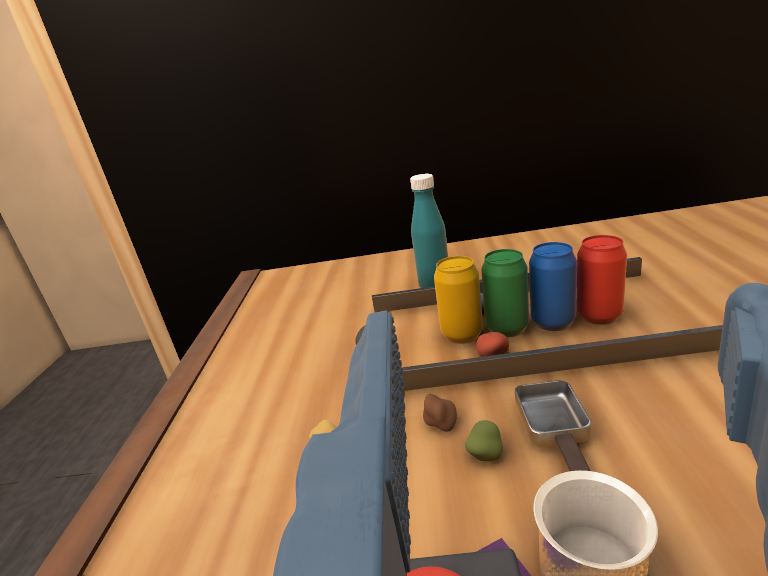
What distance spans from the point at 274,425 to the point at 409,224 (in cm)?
95.8

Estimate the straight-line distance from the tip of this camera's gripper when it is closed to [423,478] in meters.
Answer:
0.272

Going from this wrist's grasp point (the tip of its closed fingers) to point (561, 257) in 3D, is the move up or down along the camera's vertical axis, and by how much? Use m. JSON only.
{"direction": "up", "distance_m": 0.061}

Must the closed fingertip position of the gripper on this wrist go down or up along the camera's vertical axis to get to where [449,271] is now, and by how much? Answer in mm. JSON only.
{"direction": "up", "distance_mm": 45}

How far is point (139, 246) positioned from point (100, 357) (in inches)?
54.49

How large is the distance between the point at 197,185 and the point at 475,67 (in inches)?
32.42

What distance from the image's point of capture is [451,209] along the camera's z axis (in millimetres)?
1382

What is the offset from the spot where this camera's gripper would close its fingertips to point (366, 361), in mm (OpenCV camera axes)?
(-12, 0, -41)

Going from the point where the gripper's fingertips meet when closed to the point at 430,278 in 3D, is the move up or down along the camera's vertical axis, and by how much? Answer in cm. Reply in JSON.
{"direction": "up", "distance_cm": 4.0}

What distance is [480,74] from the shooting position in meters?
1.230

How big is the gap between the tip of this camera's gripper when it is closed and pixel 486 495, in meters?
0.263

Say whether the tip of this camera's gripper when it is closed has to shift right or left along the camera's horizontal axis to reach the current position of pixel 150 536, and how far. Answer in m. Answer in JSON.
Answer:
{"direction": "left", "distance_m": 0.212}

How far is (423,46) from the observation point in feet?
3.945

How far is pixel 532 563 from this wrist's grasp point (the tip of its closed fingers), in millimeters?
246

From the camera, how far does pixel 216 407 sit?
0.575 metres

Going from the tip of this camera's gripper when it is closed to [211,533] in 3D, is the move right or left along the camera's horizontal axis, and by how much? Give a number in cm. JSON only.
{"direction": "left", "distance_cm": 15.5}

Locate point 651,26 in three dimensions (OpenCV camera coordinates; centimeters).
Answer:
(66.7, -65.2, 118.5)

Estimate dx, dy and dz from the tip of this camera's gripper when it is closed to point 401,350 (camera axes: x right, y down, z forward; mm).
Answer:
(17, 57, 422)

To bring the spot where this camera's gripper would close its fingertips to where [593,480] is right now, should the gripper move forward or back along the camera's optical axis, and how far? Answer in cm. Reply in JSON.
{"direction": "forward", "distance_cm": 13.6}

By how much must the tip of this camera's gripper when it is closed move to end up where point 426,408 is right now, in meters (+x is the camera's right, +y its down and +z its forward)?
(0.036, 0.096, 0.275)
